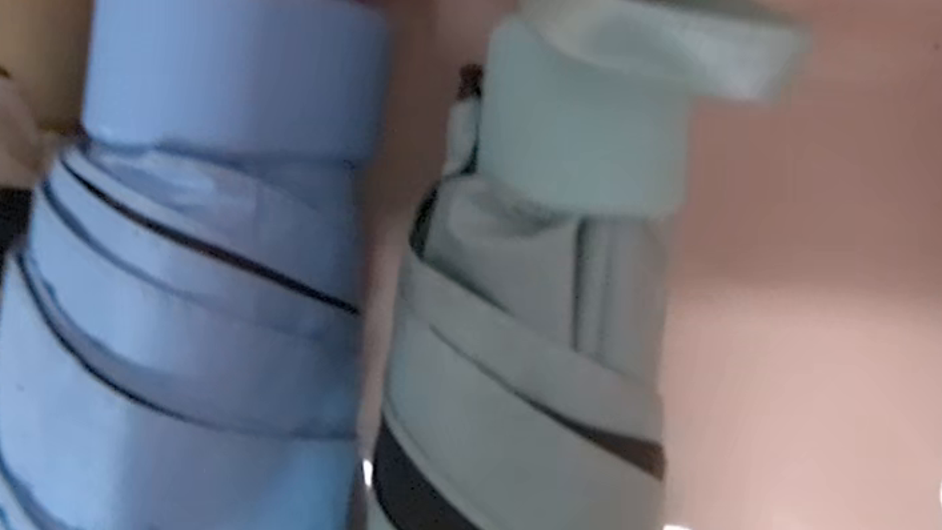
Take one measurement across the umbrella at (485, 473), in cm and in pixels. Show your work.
Actual span ~ 4.1 cm
Opposite edges: (375, 455), (661, 504)
Span in pixels = sqrt((661 - 375)**2 + (504 - 455)**2) = 290 px
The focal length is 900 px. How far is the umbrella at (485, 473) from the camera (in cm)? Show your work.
Depth = focal length * actual span / span in pixels = 900 * 4.1 / 290 = 12.7 cm
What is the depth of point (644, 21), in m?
0.11
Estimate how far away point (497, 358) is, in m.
0.12
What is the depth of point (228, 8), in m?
0.12
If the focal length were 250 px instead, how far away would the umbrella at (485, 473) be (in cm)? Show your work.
Depth = focal length * actual span / span in pixels = 250 * 4.1 / 290 = 3.5 cm
